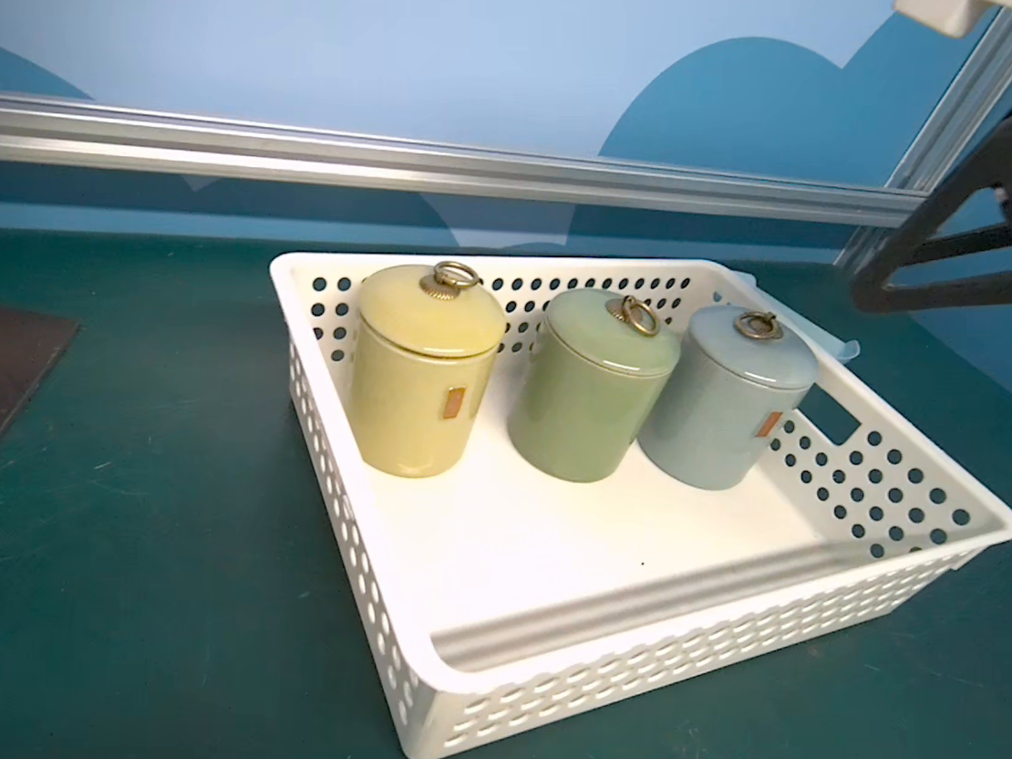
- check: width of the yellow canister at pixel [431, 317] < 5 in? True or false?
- True
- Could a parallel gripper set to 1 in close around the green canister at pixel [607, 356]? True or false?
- False
